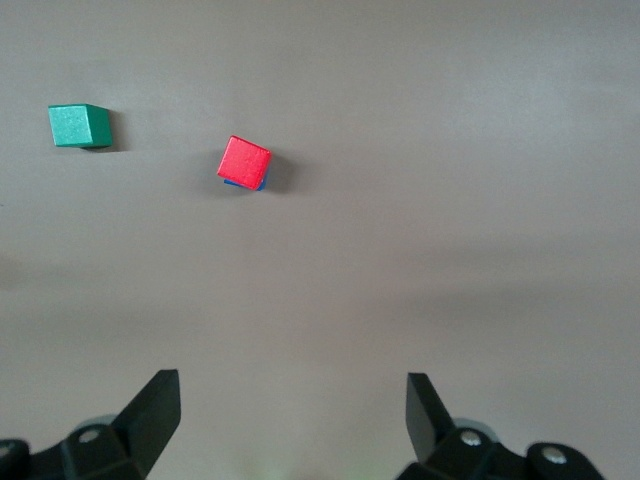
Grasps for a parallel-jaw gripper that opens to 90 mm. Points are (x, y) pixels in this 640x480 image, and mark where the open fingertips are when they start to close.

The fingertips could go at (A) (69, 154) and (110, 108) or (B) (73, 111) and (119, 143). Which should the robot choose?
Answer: A

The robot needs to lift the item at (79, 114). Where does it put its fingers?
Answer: [[86, 102], [89, 153]]

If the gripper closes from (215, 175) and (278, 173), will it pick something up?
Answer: Yes

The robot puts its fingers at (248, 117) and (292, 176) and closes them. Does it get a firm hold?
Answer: No

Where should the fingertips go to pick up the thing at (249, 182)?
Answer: [[220, 152], [275, 175]]

